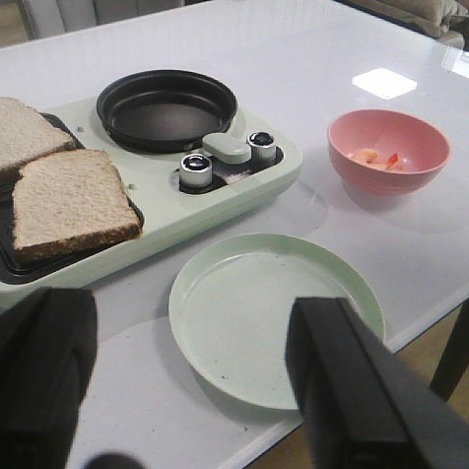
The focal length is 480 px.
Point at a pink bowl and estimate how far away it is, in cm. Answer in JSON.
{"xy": [389, 132], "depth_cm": 61.0}
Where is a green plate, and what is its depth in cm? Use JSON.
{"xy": [234, 293], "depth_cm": 45.5}
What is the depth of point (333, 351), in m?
0.091
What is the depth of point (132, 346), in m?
0.417
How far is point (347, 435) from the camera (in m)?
0.073
